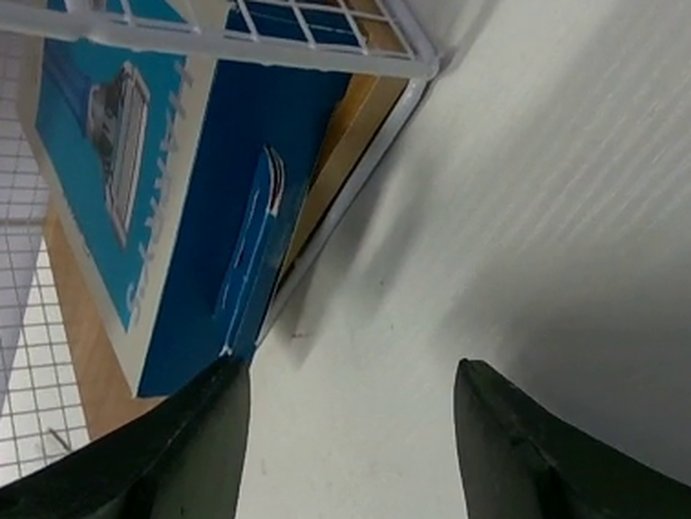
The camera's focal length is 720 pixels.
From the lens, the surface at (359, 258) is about 0.194 metres away.
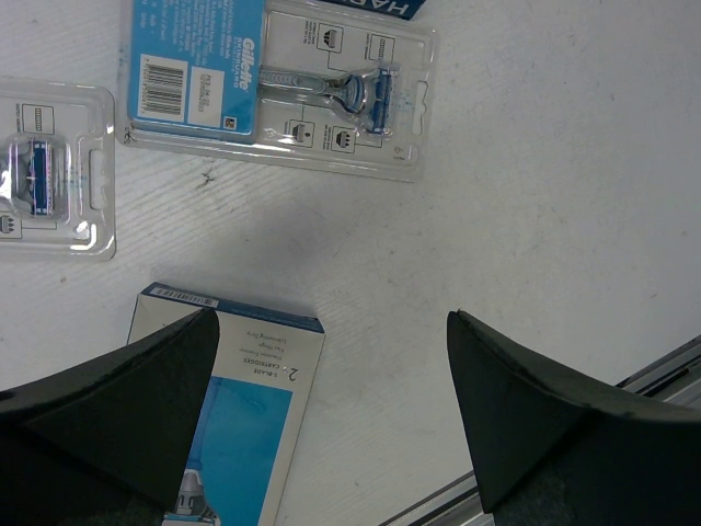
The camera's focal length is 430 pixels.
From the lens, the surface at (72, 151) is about 0.249 metres away.
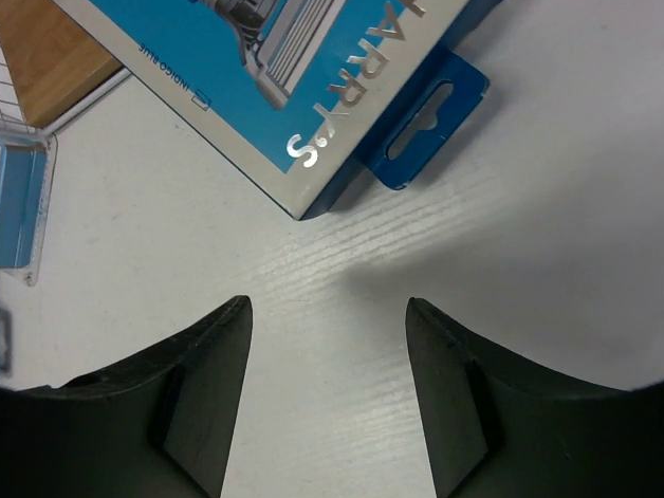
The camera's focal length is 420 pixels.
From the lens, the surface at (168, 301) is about 0.226 metres away.
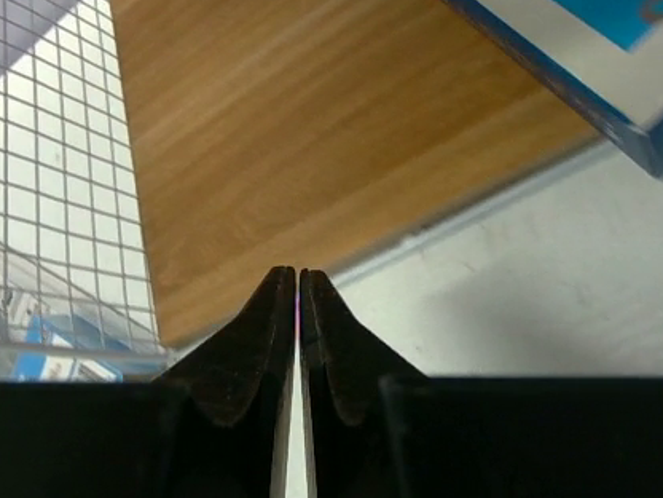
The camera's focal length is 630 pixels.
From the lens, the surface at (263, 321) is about 0.107 metres away.
